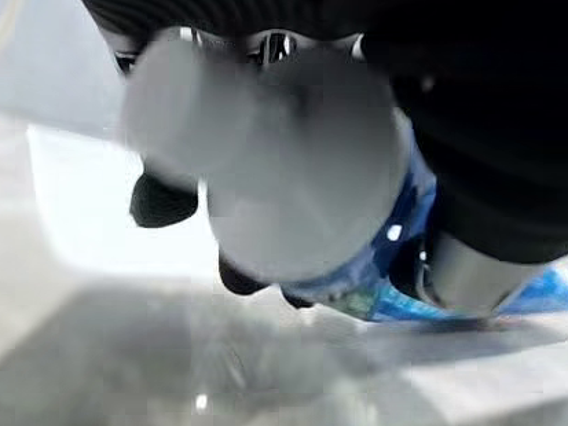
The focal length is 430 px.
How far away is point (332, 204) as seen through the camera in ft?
0.360

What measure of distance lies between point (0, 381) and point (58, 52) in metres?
0.411

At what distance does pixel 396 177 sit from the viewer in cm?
11.6

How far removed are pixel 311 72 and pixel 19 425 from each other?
0.416ft

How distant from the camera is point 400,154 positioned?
0.373ft

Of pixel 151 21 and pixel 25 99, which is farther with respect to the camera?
pixel 25 99

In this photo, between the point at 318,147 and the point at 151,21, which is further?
the point at 318,147

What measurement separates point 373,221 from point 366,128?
0.077 ft

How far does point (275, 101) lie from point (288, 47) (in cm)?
1.3

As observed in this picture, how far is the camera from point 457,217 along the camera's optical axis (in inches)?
3.66

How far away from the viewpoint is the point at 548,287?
0.198 metres

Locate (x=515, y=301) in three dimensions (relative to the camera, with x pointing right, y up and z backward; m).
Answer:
(0.107, -0.041, -0.200)

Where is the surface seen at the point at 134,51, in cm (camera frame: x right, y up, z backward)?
(-3.1, 3.3, -9.0)

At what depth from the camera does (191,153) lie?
0.318 ft

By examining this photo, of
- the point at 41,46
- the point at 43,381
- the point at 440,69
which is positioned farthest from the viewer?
the point at 41,46

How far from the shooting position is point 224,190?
0.366ft

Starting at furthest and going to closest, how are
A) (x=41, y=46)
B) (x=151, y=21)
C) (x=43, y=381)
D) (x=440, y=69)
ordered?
(x=41, y=46), (x=43, y=381), (x=151, y=21), (x=440, y=69)

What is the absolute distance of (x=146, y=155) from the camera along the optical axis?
0.323 feet

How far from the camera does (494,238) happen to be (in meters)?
0.088

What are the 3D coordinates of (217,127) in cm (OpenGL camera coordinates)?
(-1.5, 1.9, -9.6)

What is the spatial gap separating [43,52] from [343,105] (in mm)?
451

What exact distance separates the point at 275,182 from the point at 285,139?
11 millimetres
